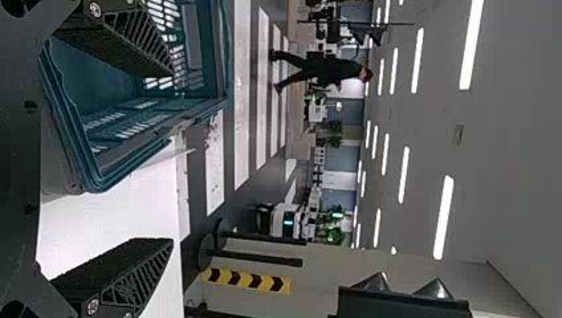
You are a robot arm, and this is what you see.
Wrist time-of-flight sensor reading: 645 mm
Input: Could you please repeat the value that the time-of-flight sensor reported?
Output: 645 mm
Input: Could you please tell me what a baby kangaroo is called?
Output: A joey
Input: Is the crate seen at [133, 157] or is the spot at [407, 123] the farther one from the camera? Reply in plain English.
Output: It would be the spot at [407, 123].
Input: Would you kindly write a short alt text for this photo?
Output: A sideways view from a robot's gripper shows a teal plastic basket on a white surface, with a person walking through a large indoor space behind it.
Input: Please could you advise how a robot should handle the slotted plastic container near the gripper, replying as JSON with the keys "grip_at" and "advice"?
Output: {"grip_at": "the rim", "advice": "Grip firmly, lift slowly and keep it level so that anything inside stays put."}
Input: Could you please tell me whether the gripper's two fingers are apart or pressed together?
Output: The two gripper fingers are apart.
